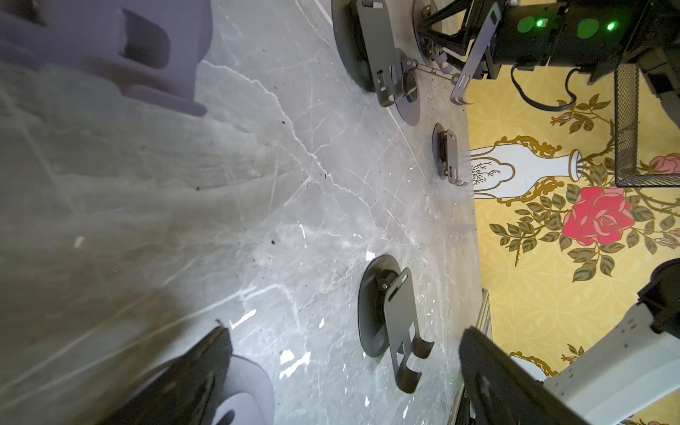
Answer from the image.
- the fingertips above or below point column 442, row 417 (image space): Above.
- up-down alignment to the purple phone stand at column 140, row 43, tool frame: 0.098 m up.
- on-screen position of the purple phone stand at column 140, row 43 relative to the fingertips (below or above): Above.
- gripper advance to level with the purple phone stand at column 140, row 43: 0.032 m.
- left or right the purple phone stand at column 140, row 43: Left.
